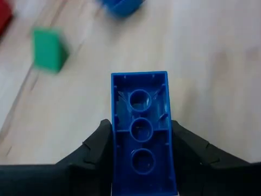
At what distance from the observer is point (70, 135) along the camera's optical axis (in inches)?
5.80

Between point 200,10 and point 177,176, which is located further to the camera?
point 200,10

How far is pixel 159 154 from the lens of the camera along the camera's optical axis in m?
0.091

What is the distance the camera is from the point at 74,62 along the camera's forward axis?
17.7cm

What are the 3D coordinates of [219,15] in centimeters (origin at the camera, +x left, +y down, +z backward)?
(-9.2, -8.6, -18.7)

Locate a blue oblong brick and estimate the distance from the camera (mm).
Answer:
(140, 130), 95 mm

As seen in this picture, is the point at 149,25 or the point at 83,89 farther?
the point at 149,25

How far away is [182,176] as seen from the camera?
0.080 meters

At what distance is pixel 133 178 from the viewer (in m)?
0.087

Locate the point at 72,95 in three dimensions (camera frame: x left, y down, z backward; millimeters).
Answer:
(55, -2, -162)

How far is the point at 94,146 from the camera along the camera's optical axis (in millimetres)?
71

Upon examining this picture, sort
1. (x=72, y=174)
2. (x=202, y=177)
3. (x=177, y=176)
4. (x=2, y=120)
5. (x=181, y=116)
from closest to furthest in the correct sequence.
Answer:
(x=72, y=174) < (x=202, y=177) < (x=177, y=176) < (x=181, y=116) < (x=2, y=120)

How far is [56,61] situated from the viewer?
16.6 centimetres

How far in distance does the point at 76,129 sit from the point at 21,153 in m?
0.051

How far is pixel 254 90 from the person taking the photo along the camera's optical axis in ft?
0.501

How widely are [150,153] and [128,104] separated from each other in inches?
1.12

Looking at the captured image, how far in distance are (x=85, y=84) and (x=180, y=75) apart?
0.089 m

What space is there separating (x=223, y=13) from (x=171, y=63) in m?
0.083
